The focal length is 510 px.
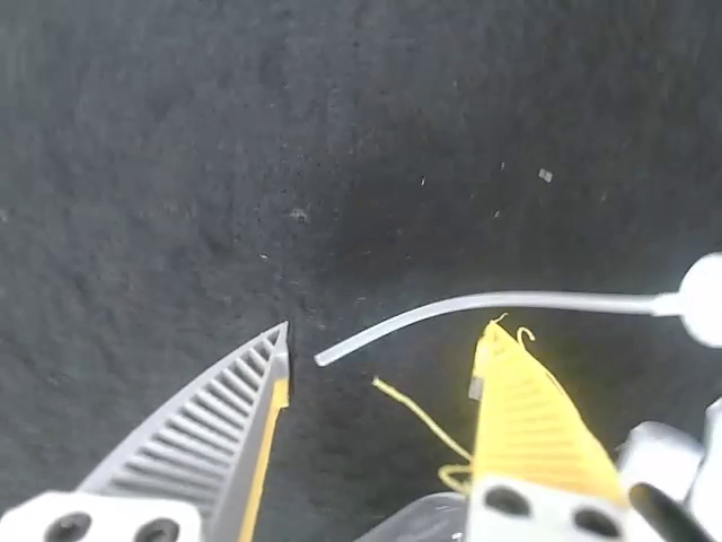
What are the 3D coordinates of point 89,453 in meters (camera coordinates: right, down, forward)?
(-0.078, 0.056, 0.153)

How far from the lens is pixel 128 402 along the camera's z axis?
14.8 centimetres

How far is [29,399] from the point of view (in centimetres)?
14.7

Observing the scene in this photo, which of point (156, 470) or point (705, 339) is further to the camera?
point (705, 339)

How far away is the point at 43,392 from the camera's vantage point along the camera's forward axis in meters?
0.146

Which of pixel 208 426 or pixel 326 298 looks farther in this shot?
pixel 326 298

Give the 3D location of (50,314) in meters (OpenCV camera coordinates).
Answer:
(-0.081, 0.013, 0.139)

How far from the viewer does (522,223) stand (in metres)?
0.131

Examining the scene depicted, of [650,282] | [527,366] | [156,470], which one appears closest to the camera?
[156,470]

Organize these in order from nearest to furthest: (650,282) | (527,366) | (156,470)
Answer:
(156,470) < (527,366) < (650,282)

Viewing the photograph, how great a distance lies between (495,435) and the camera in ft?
0.305

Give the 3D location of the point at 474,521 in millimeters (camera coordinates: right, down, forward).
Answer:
(17, 35, 71)

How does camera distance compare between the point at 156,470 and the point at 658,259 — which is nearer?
the point at 156,470

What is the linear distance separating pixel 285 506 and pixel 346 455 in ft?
0.087

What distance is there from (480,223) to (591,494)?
2.78 inches

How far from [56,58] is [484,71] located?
0.324 feet

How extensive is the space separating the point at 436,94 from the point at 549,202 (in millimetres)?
40

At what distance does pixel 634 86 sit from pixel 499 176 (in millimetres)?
36

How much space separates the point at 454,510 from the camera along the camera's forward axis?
15.1 centimetres

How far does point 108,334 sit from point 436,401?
0.094 m

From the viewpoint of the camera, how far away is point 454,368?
145mm

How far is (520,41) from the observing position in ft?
0.384

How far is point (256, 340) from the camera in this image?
11.6 cm
